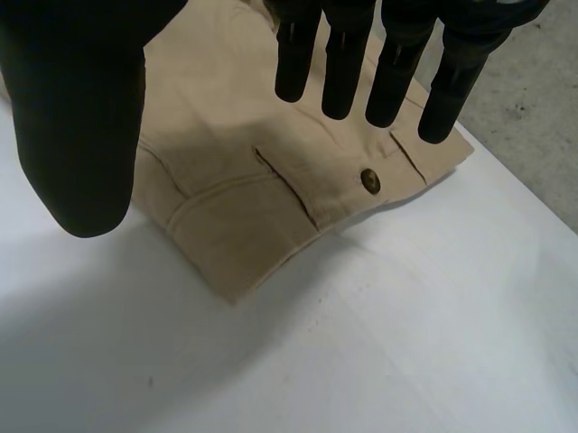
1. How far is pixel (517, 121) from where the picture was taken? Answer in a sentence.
Pixel (517, 121) sits 0.563 meters from the camera.
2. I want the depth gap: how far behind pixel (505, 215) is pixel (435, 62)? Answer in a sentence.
Taking pixel (505, 215) as the reference, pixel (435, 62) is farther away by 0.214 meters.
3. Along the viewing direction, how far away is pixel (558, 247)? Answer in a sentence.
From the viewpoint of this photo, pixel (558, 247) is 0.440 meters away.
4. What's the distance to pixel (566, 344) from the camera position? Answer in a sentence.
In this image, the depth of pixel (566, 344) is roughly 0.282 meters.
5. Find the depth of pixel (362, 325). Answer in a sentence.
The camera is separated from pixel (362, 325) by 0.185 meters.
